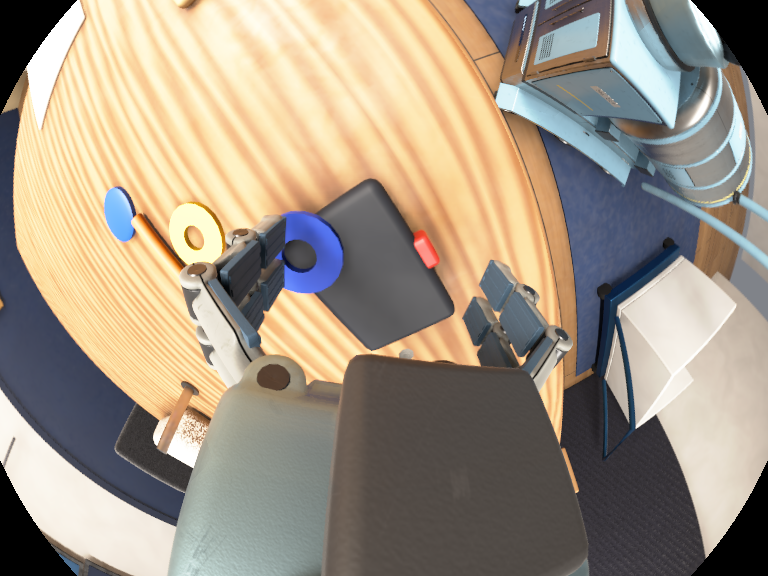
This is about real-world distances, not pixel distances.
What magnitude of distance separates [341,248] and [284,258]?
0.143 ft

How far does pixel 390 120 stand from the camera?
0.147 metres

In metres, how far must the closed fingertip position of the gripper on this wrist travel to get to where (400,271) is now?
0.032

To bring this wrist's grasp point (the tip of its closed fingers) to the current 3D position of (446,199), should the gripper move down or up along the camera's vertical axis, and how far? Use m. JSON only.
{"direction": "up", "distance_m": 0.057}

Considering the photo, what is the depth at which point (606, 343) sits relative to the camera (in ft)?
3.994

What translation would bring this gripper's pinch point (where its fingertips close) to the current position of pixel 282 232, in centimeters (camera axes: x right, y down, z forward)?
(-5.6, -2.1, -2.1)

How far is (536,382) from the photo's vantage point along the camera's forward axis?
71mm

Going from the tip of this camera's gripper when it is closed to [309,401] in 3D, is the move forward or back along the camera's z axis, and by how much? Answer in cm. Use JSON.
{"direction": "back", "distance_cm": 10.3}

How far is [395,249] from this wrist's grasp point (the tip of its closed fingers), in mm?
27

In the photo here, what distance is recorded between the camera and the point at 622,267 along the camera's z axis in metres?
1.046

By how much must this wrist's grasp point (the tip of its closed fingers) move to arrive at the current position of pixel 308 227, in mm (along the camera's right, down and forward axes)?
(-48, -29, 5)

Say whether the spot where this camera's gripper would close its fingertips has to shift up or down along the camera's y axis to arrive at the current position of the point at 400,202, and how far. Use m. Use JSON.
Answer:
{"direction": "up", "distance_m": 0.054}

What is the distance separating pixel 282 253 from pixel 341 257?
43 mm

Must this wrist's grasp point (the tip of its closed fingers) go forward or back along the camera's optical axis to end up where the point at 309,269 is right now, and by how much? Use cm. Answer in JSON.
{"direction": "forward", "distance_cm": 2.5}

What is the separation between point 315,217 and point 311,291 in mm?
57

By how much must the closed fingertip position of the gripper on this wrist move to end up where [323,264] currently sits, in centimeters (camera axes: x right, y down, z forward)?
(-4.2, -0.6, 2.0)

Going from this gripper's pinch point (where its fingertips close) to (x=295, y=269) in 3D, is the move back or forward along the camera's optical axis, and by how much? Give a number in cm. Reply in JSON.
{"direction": "forward", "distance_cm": 2.5}

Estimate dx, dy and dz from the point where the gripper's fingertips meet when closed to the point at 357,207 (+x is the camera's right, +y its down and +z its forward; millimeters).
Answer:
(-17, -41, 4)

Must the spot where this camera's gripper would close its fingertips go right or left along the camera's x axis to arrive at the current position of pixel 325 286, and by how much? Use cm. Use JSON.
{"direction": "left", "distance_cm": 4.2}

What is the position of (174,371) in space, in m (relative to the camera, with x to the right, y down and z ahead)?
(-0.366, 0.146, 0.320)
